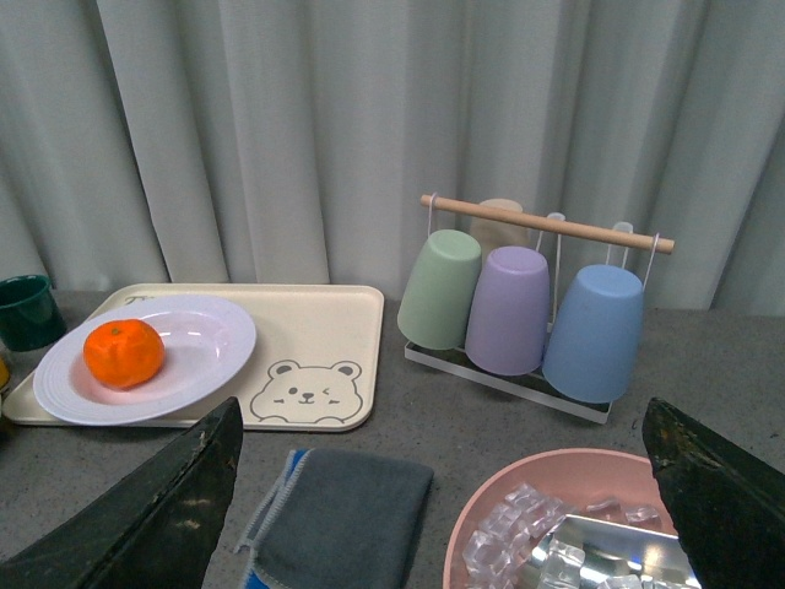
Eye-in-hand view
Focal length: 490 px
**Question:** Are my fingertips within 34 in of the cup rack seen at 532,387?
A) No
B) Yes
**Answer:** B) Yes

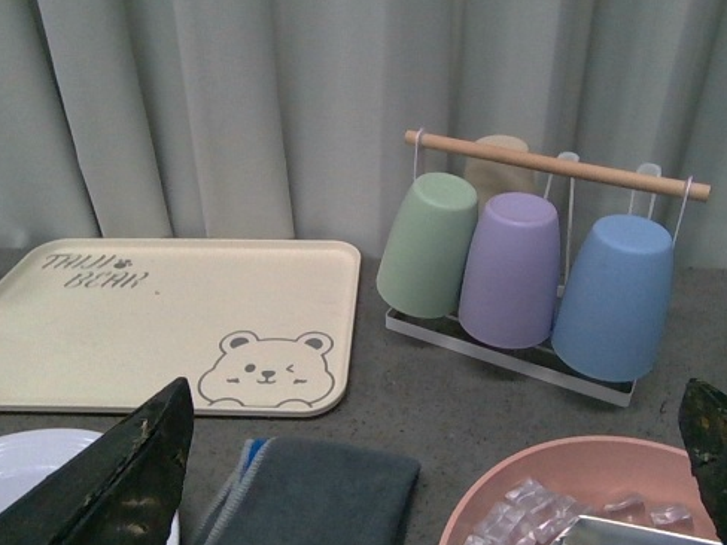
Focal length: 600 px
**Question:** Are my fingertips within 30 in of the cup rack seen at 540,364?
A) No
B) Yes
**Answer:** B) Yes

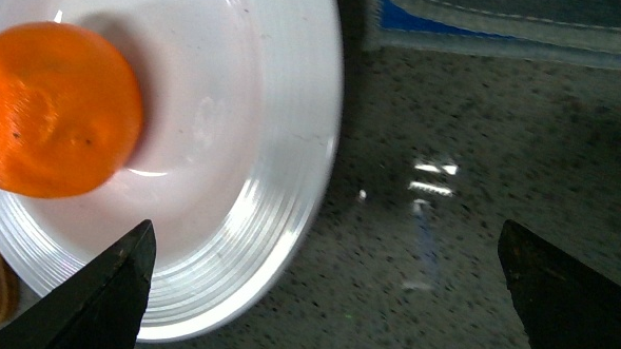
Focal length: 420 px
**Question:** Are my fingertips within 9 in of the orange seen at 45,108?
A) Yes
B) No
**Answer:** A) Yes

